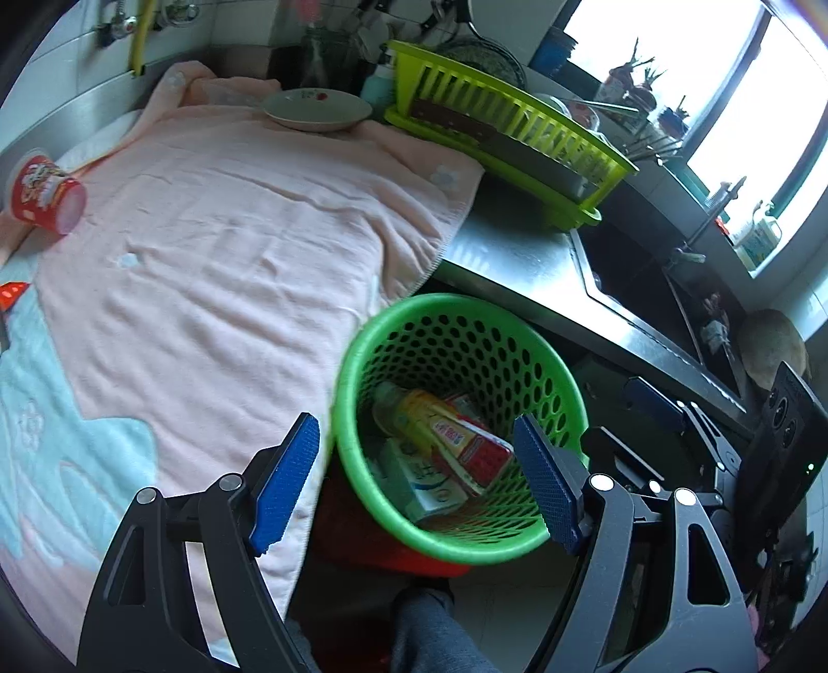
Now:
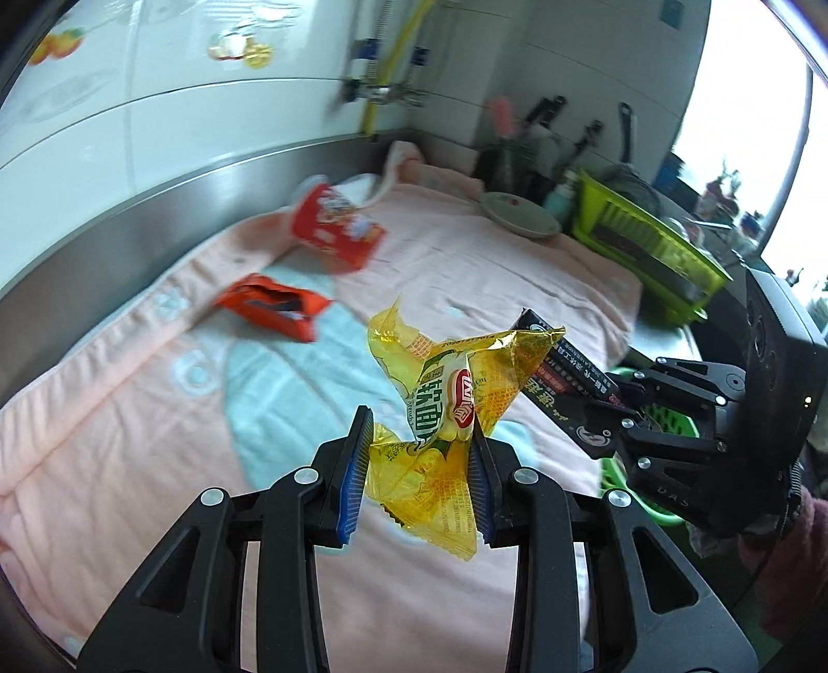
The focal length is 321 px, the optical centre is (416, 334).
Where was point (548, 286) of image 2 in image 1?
[301, 187]
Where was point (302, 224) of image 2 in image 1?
[15, 208]
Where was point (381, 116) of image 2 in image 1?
[158, 44]
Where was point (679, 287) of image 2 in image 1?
[555, 177]
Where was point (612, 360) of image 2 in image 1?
[405, 284]
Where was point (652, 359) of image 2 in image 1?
[490, 278]
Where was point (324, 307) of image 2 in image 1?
[19, 296]
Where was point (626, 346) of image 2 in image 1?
[433, 261]
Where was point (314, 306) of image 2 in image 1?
[3, 303]
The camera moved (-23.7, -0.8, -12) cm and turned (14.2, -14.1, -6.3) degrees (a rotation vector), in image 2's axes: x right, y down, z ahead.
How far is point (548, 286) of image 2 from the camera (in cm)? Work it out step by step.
In image 1: (301, 187)
Lens distortion: too large to triangulate
Depth by eye ≈ 47.0 cm
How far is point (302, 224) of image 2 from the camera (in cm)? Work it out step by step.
In image 1: (15, 208)
Lens distortion: too large to triangulate
Depth by eye ≈ 33.9 cm
